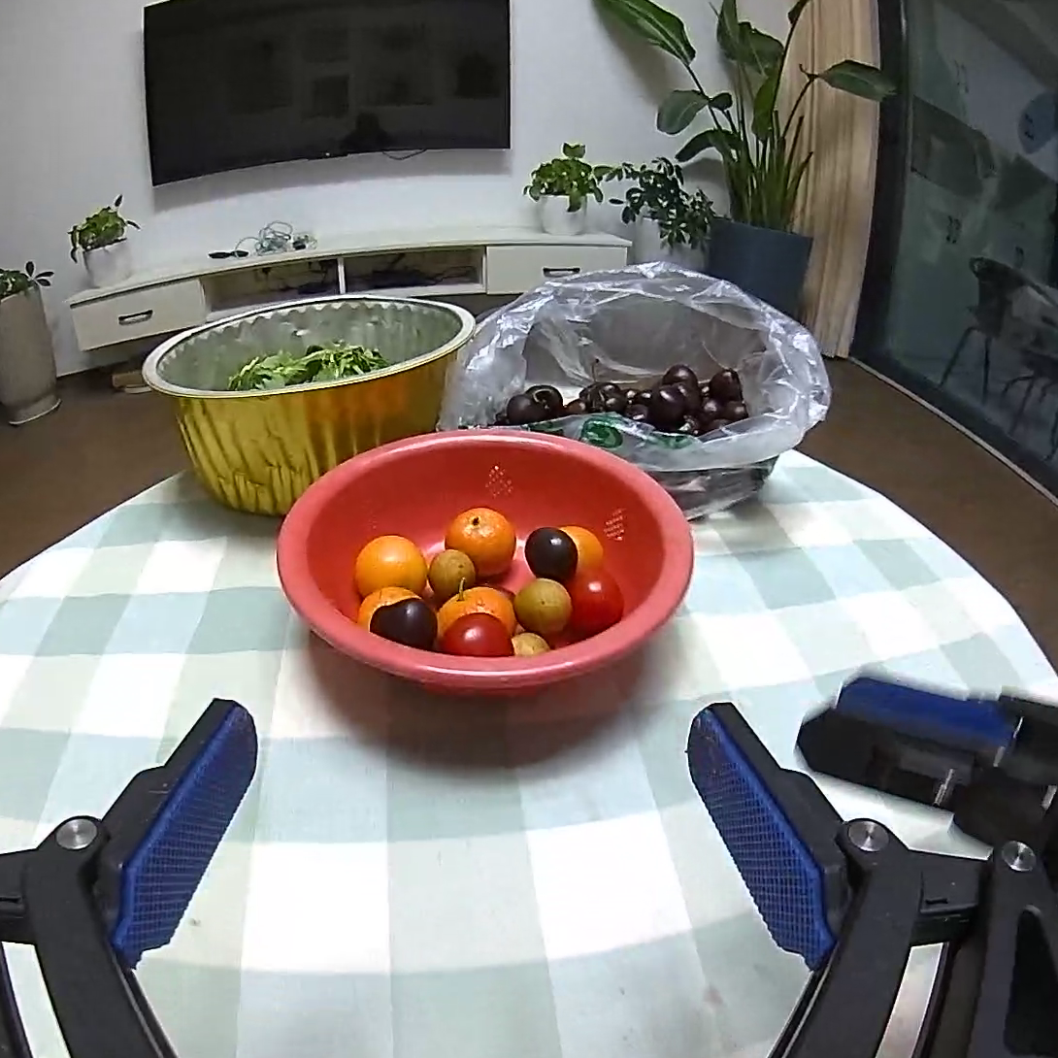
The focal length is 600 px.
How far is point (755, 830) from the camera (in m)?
0.081
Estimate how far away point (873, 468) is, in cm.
153.3
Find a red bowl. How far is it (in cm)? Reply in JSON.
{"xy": [411, 487], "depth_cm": 35.0}
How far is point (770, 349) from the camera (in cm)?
33.5
